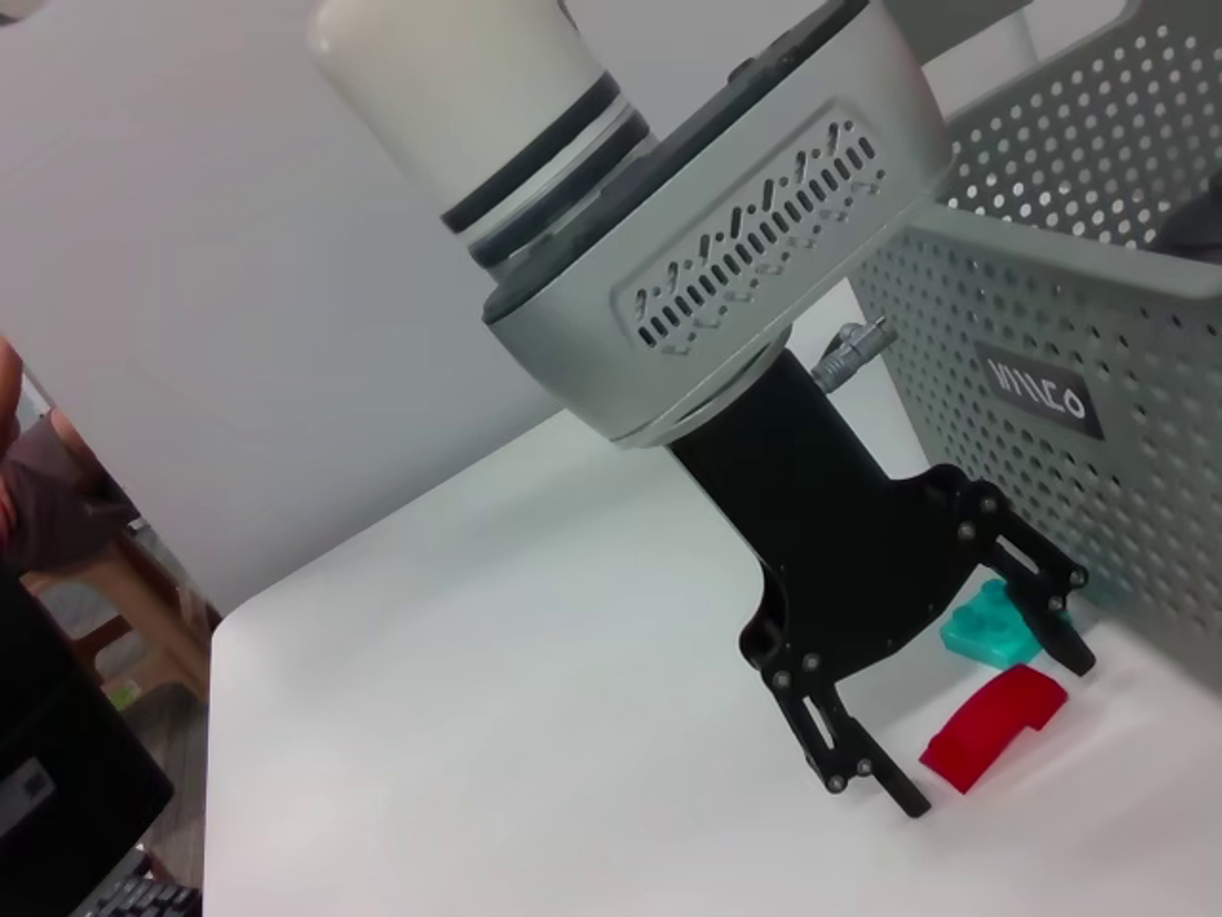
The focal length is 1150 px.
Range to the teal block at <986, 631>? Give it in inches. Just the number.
15.7
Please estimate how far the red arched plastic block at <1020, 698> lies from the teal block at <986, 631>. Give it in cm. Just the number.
3.7
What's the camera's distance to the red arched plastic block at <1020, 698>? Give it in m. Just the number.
0.365
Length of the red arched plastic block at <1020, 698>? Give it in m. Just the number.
0.046
